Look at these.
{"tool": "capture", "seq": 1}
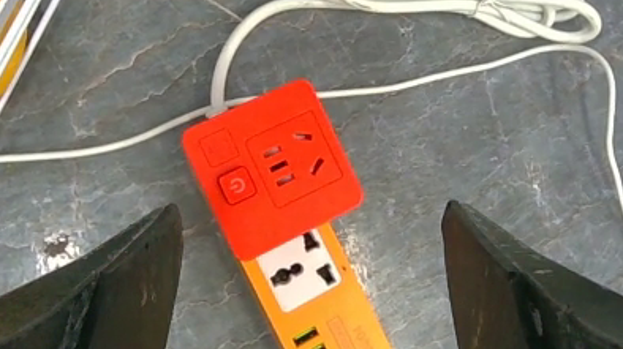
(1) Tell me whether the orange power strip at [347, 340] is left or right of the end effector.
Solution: right
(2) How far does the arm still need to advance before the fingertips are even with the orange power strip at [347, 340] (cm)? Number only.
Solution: 4.1
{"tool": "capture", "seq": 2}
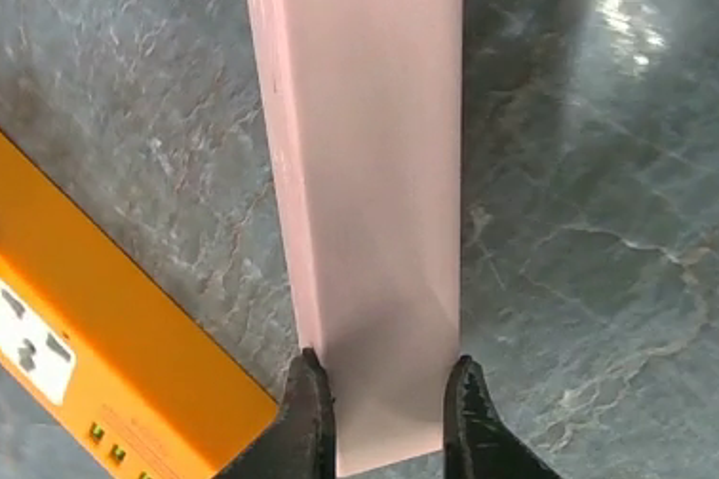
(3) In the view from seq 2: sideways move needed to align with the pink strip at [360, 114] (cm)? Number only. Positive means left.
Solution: 0.6
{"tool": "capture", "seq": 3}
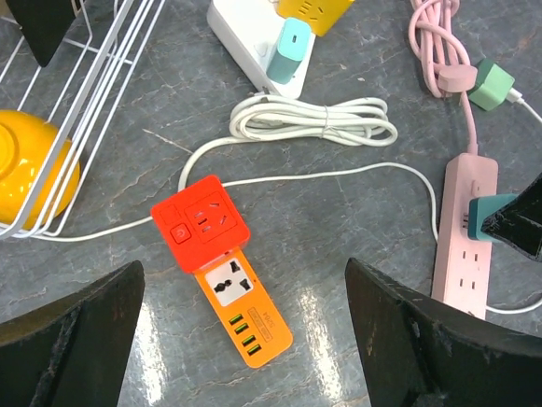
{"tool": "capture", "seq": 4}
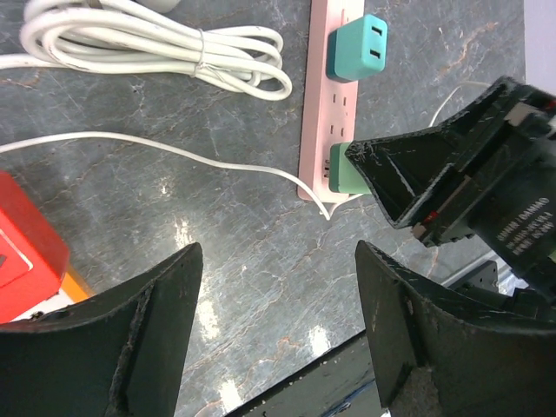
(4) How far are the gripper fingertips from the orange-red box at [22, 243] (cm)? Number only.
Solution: 10.5
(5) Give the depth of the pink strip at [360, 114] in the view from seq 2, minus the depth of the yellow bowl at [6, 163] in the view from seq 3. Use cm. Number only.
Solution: -17.0
